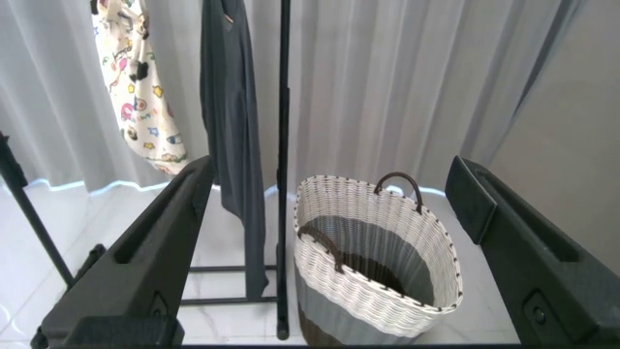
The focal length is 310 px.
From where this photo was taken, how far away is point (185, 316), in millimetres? The camera is 1027 millimetres from point (185, 316).
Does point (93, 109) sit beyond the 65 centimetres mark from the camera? yes
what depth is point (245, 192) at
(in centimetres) 72.2 centimetres or so.
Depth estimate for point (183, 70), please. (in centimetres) Depth: 133.5 centimetres.
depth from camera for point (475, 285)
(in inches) Approximately 48.7 inches.
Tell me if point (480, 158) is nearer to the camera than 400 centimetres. yes
